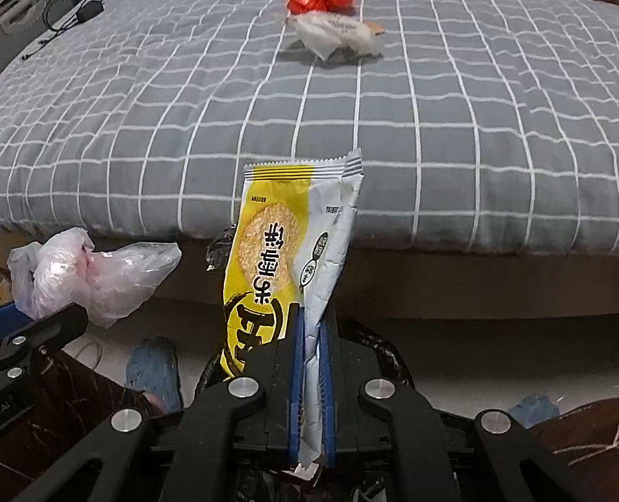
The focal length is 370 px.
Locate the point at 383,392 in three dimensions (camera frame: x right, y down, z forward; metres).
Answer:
(0.017, 0.032, 0.079)

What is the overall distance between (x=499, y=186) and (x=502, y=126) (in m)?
0.056

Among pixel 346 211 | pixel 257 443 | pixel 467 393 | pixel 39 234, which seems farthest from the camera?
pixel 467 393

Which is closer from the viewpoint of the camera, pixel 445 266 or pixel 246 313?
pixel 246 313

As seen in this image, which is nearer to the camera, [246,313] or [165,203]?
[246,313]

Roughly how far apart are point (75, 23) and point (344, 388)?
1.044 meters

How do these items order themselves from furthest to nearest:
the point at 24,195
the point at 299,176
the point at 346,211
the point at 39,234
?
the point at 39,234 → the point at 24,195 → the point at 299,176 → the point at 346,211

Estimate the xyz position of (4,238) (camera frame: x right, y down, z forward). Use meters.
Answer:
(-0.492, -0.010, 0.451)

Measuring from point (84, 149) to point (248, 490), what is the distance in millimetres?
454

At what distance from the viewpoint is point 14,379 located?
103mm

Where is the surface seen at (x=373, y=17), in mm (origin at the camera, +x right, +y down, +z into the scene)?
(82, -297, 402)

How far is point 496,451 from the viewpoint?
0.193 ft

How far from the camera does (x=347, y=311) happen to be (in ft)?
1.588

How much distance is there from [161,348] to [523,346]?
2.481 ft

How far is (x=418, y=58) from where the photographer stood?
0.337 metres

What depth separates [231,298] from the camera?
6.63 inches

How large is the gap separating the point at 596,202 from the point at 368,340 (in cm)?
31.1

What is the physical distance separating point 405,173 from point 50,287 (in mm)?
250

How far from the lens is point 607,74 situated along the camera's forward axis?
30.3 centimetres

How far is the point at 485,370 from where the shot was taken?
25.22 inches

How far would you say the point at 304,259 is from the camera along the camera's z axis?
143 mm

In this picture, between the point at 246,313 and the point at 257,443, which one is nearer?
the point at 257,443

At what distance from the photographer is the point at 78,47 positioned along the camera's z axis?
54.1cm
